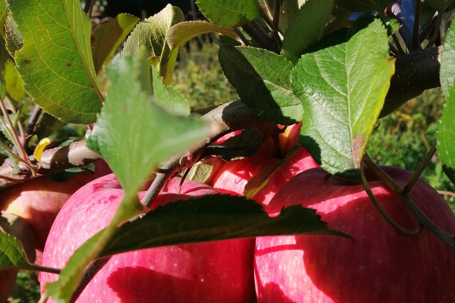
Q1. how long is the green leaf seen at 213,224 actually, not in the image
Use metres. Just the number.
A1. 0.066

Q2. what depth is the green leaf seen at 213,224 at
Use metres. Just the number.
A2. 0.195

